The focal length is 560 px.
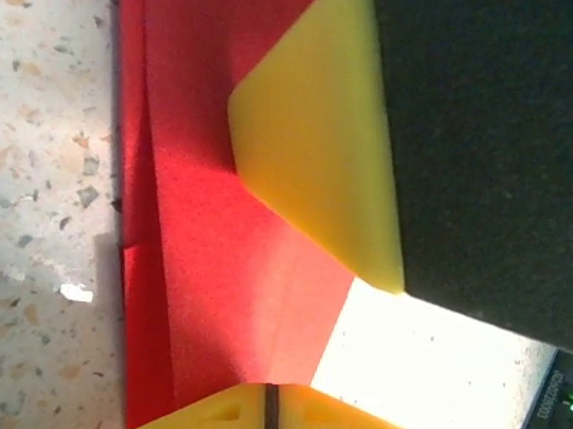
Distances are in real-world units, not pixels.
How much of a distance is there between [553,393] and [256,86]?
369 millimetres

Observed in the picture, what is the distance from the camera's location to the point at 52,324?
0.262ft

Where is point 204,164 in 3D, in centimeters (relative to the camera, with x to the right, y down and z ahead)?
(-1.4, -0.9, 9.6)

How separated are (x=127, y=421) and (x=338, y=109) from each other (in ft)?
0.209

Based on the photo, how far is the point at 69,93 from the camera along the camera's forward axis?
0.255 ft

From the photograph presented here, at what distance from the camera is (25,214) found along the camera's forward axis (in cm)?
7.4

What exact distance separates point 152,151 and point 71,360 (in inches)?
1.36

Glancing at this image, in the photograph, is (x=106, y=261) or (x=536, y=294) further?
(x=106, y=261)

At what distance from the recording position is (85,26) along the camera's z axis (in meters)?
0.078

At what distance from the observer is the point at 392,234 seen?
63 mm

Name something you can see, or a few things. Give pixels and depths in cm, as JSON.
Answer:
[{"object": "broad black block", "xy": [553, 124], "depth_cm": 5.3}]

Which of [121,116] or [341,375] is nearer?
[121,116]

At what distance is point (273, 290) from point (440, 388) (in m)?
0.128

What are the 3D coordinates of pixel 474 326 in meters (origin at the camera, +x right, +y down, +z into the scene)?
(0.081, 0.048, 0.243)

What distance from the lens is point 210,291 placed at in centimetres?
10.2

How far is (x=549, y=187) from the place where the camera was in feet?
0.178

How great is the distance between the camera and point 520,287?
0.190 ft

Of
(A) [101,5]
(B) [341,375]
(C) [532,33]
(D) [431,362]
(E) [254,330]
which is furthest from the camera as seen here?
(D) [431,362]
